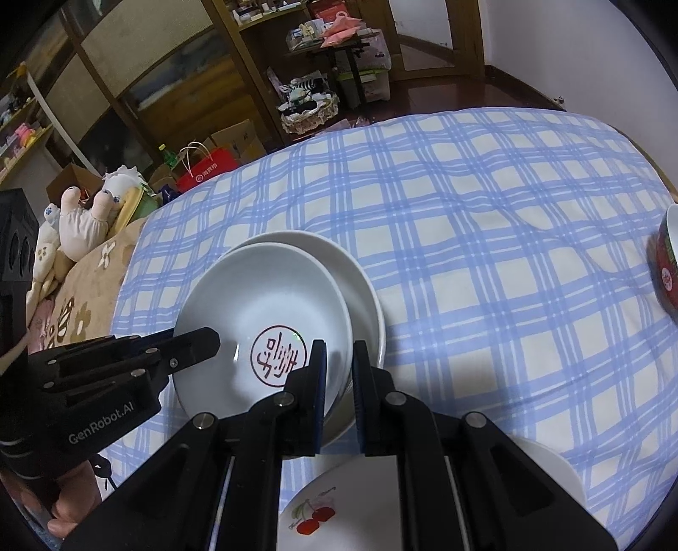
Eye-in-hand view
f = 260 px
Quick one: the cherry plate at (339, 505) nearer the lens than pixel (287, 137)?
yep
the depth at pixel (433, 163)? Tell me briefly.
About 24.4 cm from the camera.
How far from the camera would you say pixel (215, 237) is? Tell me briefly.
About 29.5 cm from the camera.
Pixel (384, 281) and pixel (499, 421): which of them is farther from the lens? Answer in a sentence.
It's pixel (384, 281).
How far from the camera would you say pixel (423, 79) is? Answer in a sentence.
That's 138.5 cm.
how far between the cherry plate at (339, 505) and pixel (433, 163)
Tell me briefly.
Estimated: 30.5 cm.
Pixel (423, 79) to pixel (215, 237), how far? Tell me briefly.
About 192.7 cm, straight-line.
